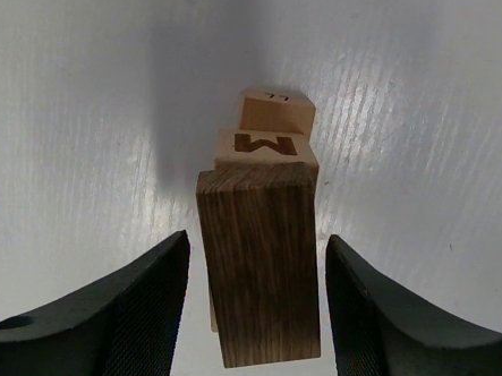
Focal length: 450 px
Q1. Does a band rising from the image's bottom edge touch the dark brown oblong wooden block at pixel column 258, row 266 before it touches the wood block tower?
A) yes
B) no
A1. A) yes

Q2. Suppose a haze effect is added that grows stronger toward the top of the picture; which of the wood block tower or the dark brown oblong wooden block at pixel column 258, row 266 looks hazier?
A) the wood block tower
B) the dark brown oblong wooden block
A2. A) the wood block tower

